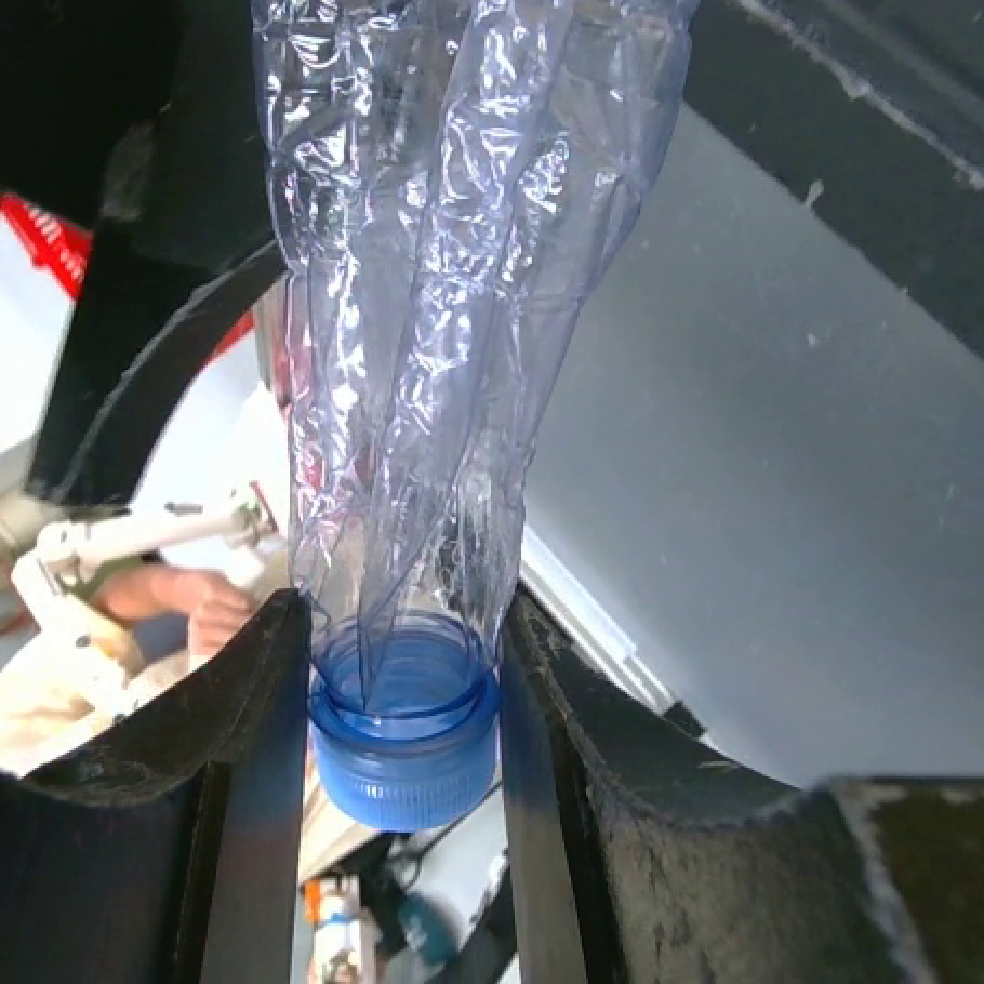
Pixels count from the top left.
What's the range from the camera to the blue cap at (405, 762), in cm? 12 centimeters
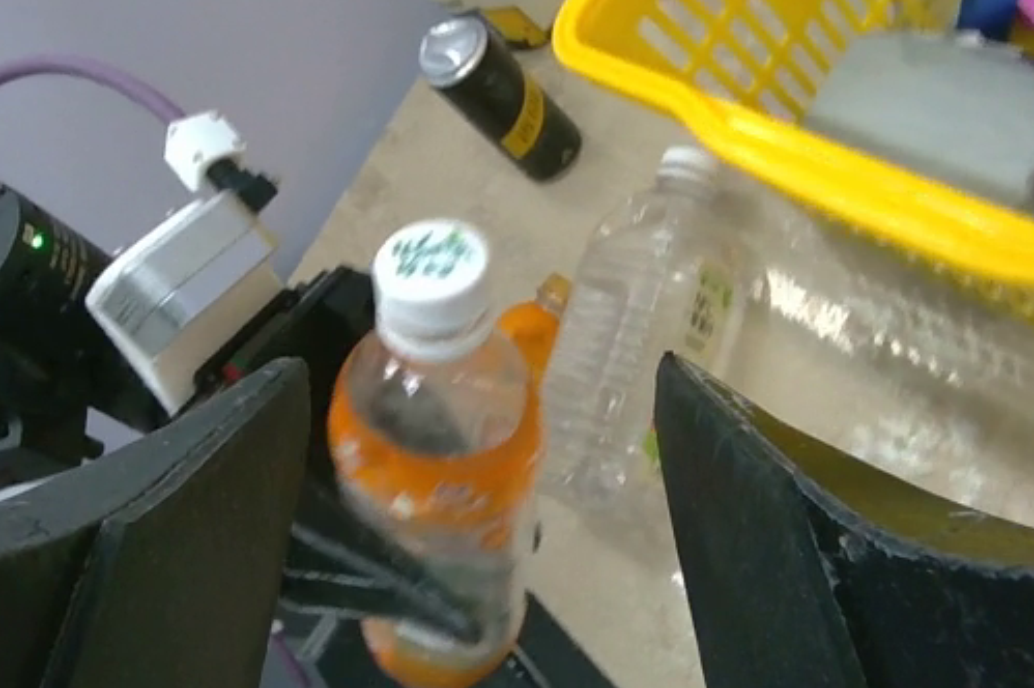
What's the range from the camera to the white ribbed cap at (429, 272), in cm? 21 centimeters
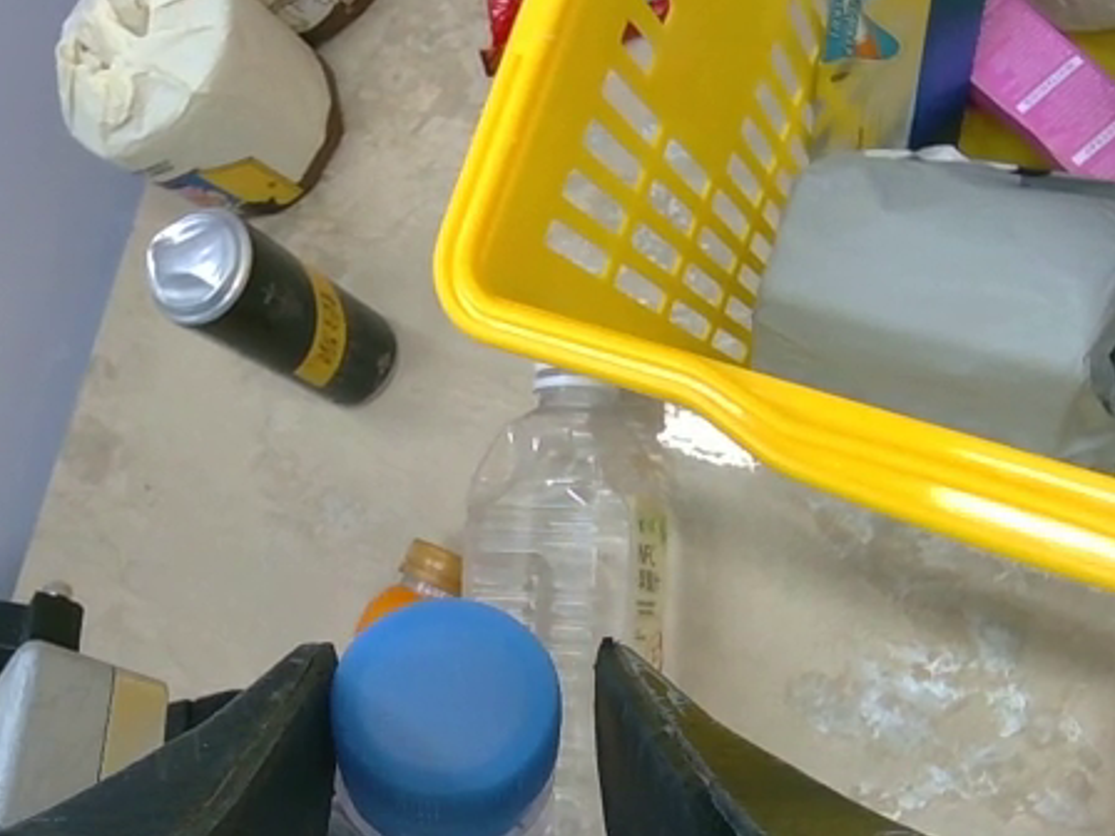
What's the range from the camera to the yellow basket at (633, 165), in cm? 31 centimeters
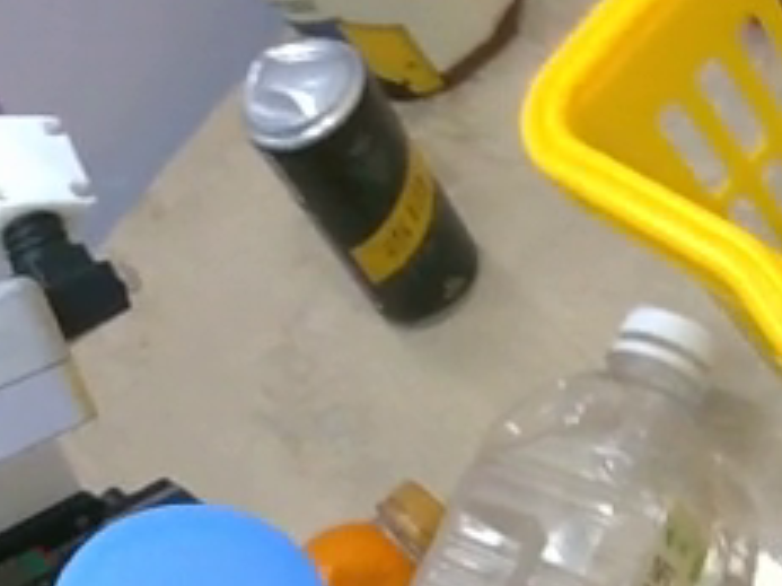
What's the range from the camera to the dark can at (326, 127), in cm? 53 centimeters
